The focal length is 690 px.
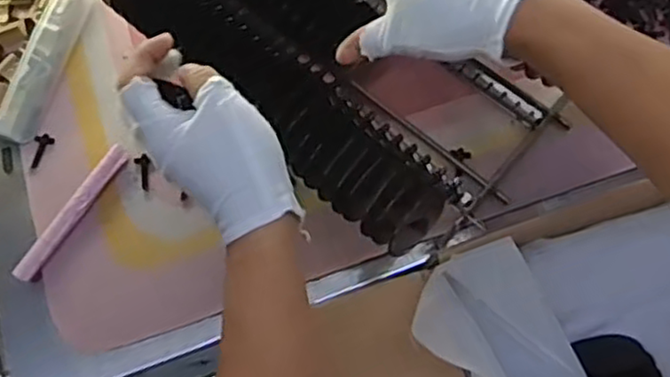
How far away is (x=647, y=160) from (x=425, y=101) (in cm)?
21.4

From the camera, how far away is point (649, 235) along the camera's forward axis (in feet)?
1.87

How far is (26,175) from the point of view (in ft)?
1.81

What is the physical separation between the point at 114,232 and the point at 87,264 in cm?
3.1

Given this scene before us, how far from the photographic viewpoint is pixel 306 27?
19.10 inches

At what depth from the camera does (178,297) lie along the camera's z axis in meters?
0.53

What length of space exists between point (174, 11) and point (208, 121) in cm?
14.9

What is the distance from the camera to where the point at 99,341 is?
1.706ft

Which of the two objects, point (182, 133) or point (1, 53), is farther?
point (1, 53)

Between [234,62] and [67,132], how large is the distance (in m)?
0.18

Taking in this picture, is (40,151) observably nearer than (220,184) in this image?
No

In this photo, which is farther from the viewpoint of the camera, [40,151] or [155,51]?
[40,151]

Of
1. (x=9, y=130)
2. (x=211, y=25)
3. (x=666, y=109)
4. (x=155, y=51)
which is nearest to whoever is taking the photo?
(x=666, y=109)

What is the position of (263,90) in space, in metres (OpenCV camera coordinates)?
(-0.050, -0.068, 0.471)

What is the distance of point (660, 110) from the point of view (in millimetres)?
365

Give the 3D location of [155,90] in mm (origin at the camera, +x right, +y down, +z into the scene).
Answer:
(-104, -57, 393)

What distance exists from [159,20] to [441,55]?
0.685 ft

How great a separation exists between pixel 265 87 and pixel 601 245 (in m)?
0.32

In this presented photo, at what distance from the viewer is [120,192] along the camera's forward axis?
0.54m

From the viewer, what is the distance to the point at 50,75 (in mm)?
565

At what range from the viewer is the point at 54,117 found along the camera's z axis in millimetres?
569

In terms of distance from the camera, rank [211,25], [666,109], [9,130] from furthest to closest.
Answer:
[9,130], [211,25], [666,109]

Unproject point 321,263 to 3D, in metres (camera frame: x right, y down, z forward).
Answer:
(-0.012, 0.062, 0.575)
